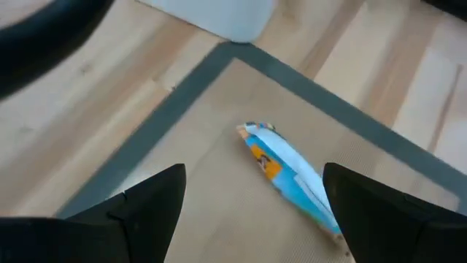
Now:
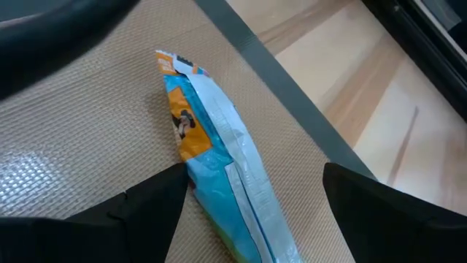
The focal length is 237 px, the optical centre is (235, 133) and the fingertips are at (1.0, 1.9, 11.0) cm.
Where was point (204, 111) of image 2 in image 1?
[272, 151]
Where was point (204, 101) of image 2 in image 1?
[270, 146]
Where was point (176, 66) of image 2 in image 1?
[248, 130]
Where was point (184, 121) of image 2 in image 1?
[263, 160]
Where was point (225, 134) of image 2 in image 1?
[287, 160]
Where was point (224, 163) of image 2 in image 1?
[292, 175]
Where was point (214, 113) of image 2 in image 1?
[278, 151]
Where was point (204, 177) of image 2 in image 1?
[284, 186]
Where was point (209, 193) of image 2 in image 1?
[290, 192]
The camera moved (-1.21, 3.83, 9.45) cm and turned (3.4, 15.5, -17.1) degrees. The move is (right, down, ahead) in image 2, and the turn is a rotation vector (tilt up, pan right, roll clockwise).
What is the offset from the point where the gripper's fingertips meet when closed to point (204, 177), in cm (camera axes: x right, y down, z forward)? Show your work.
Match in image 1: (284, 186)
Lens distortion: small
Without the rotation = (284, 186) rotated by (-3.4, -15.5, 17.1) degrees = (200, 203)
Disparity in y = 203 - 177 = 26 px
Pixels from centre = 203 - 133 = 70 px
Depth = (focal length * move down - pixels from centre * move ahead) / disparity = (237 * 3.83 - 70 * 9.45) / 26 = (907.71 - 661.5) / 26 = 246.21 / 26 = 9.5 cm
Right of the camera = (x - centre x) * depth / focal length = (204 - 235) * 9.5 / 237 = -1.2 cm
Down from the camera = (y - centre y) * depth / focal length = (177 - 133) * 9.5 / 237 = 1.8 cm
From the fingertips = (right, down, depth) - fingertips = (-1.2, 1.8, 9.5) - (1.0, 1.9, 11.0) = (-2.2, -0.1, -1.5) cm
Is that point where the fingertips would close? maybe
